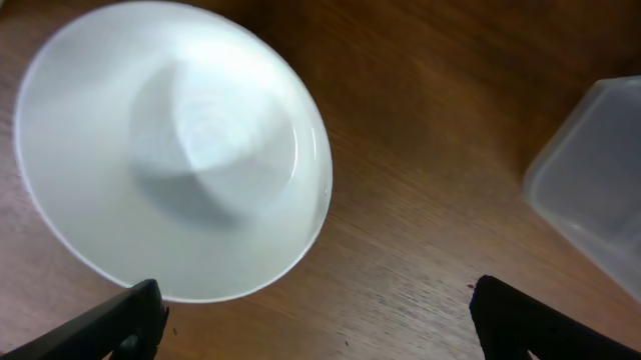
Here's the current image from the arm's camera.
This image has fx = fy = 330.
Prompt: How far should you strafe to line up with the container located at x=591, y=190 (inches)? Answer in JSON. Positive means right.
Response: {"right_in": 5.8}

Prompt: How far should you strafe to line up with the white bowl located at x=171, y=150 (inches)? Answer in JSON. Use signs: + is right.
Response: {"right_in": -3.1}

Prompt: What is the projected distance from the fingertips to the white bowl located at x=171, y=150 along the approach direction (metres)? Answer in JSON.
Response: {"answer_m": 0.088}

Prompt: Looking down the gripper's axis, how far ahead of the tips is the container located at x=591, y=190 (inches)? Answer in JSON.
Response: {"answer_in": 3.3}

